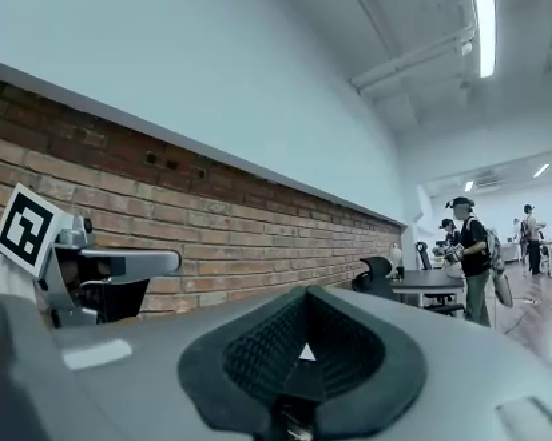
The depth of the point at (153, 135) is 59.6 centimetres.
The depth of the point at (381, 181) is 197.9 centimetres.
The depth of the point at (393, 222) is 235.7 centimetres.
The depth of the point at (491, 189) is 308.4 centimetres.
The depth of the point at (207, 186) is 79.5 centimetres.
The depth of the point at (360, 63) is 178.6 centimetres.
